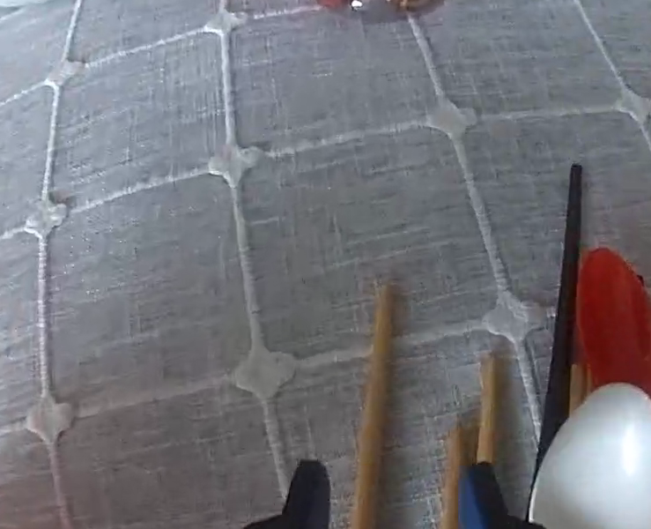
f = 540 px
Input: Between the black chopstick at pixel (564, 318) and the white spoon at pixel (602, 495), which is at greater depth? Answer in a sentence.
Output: Of the black chopstick at pixel (564, 318) and the white spoon at pixel (602, 495), the one sitting further away is the black chopstick.
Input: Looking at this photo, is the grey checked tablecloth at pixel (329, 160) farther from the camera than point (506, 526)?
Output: yes
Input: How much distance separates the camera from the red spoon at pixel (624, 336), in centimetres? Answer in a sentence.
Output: The red spoon at pixel (624, 336) lies at roughly 13 cm from the camera.
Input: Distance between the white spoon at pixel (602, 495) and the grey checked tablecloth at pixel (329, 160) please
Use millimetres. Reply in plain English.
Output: Straight-line distance, the white spoon at pixel (602, 495) to the grey checked tablecloth at pixel (329, 160): 126 mm.
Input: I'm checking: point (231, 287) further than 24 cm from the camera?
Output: no
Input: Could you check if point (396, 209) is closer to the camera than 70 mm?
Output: no
